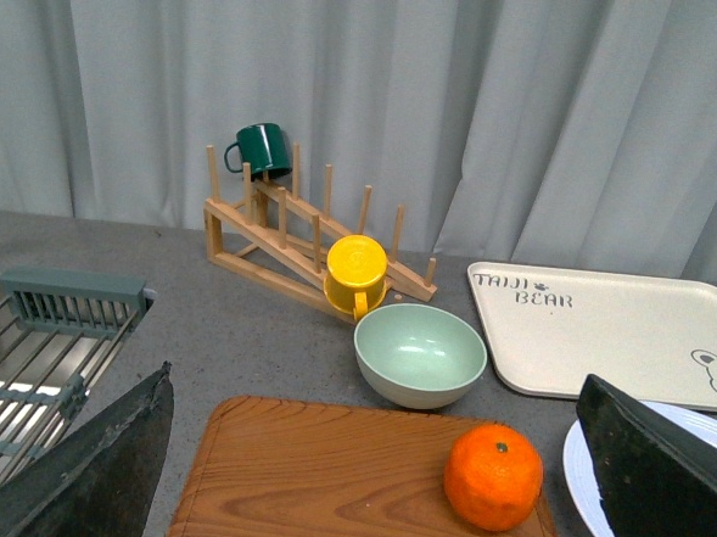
**How long is a straight line from the fingertips to the orange (mm)?**
302 mm

